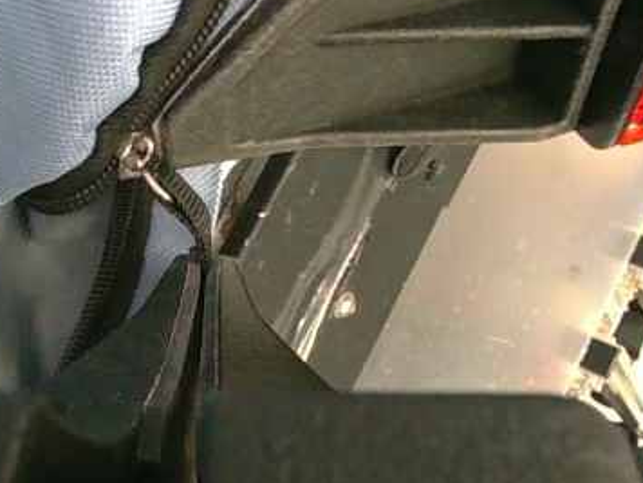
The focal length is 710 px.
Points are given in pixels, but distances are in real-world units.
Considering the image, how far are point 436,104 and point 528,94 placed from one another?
1.9 centimetres

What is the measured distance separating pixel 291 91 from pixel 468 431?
0.340 feet

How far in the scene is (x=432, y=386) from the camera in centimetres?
44.5

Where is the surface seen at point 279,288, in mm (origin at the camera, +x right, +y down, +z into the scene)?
(-18, 19, 288)

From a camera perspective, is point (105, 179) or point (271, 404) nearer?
point (271, 404)

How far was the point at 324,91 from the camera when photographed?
0.134 m

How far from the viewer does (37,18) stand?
0.107 m

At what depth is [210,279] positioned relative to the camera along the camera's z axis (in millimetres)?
128

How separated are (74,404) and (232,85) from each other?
0.224 feet

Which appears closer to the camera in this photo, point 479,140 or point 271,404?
point 271,404

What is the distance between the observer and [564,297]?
0.595 meters

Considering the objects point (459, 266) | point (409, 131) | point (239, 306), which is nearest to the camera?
point (239, 306)

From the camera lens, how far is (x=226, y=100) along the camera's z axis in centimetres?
12.6

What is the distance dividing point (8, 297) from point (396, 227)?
0.699ft

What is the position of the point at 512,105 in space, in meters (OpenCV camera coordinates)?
(0.038, -0.028, 0.146)

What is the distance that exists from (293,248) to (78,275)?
139 mm

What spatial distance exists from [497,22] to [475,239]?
0.299 meters

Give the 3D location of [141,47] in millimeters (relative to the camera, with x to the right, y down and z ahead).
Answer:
(-29, -32, 111)

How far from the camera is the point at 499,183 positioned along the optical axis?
1.370 ft

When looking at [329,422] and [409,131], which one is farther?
[409,131]

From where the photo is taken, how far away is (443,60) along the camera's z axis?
140 mm

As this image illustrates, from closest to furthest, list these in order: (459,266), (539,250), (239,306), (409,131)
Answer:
(239,306) → (409,131) → (459,266) → (539,250)

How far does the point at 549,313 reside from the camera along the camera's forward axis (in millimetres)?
579
